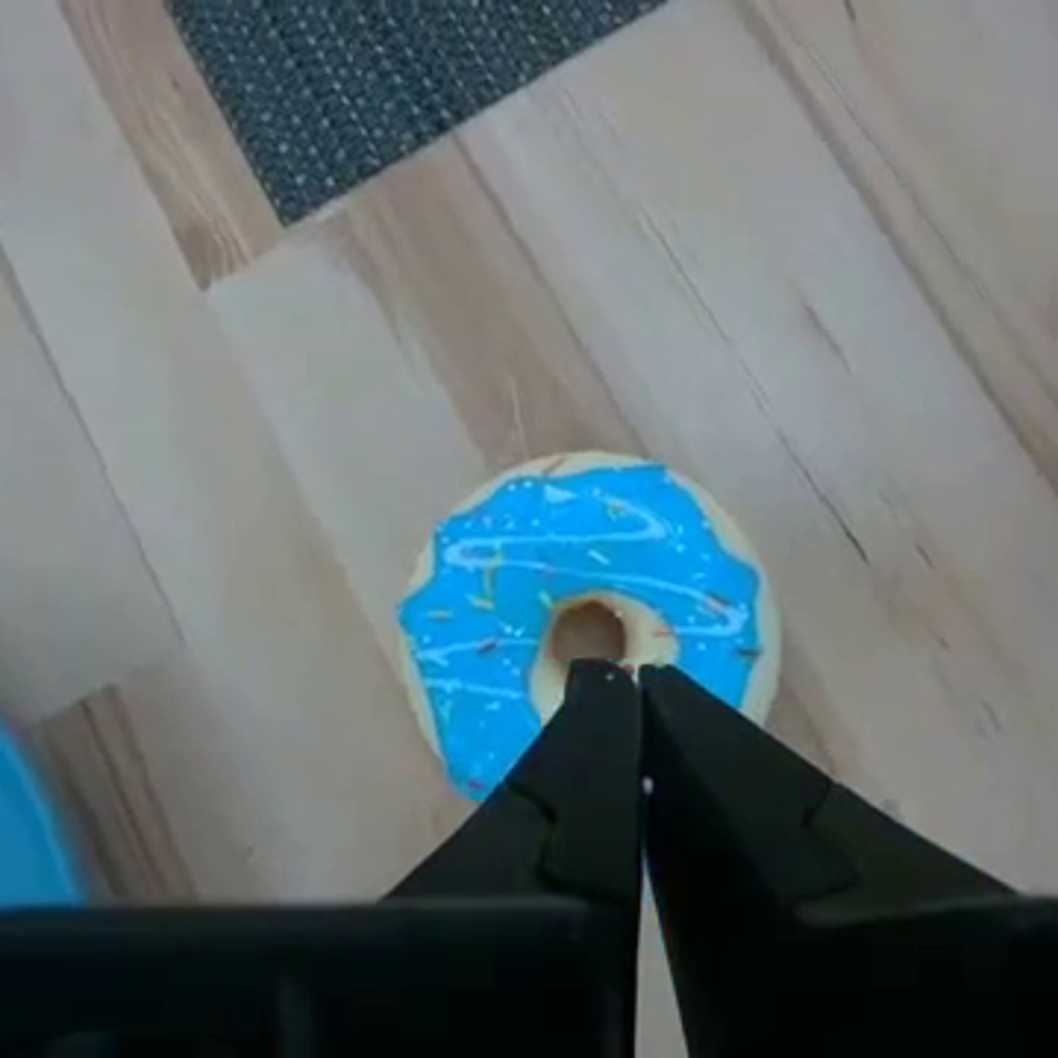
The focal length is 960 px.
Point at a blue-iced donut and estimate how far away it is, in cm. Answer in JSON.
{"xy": [589, 527], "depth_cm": 20.2}
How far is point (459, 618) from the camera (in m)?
0.20
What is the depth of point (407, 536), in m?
0.24
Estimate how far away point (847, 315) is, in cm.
23.0
